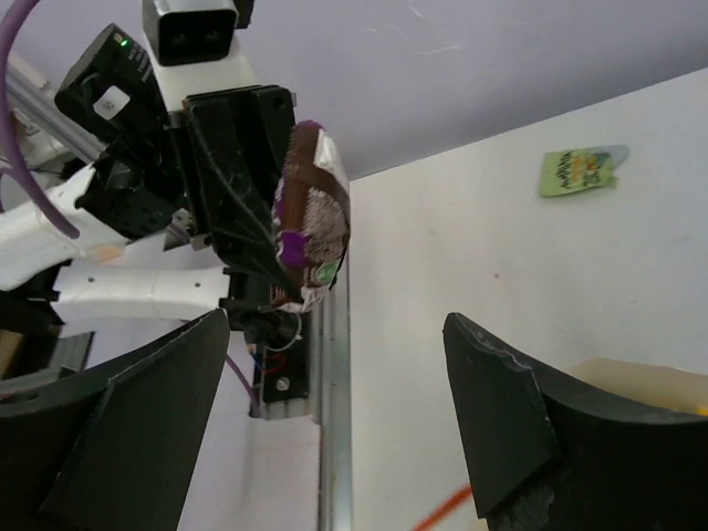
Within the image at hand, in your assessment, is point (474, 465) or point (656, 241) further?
point (656, 241)

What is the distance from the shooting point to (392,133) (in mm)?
740

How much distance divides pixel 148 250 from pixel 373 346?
1.909ft

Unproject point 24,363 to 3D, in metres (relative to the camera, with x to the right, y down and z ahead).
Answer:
(-0.681, 0.189, 0.885)

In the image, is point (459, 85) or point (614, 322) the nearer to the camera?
point (614, 322)

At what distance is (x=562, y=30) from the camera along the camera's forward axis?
0.594m

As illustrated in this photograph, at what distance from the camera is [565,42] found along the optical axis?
1.997ft

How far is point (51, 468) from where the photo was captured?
6.0 cm

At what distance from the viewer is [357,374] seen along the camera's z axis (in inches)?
22.46

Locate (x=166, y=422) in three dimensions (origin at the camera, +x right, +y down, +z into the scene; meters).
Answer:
(-0.043, 0.034, 0.098)

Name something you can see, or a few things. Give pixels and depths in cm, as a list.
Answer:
- light green packet (581,170): 57.5 cm
- purple packet (311,211): 18.7 cm

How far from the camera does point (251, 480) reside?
0.555 meters

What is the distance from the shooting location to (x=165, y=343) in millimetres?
107

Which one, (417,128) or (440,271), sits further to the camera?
(417,128)

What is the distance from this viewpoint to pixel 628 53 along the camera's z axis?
623mm

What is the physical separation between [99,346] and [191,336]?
0.849m

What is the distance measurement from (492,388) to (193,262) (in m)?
0.802

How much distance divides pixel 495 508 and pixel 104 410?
86 millimetres
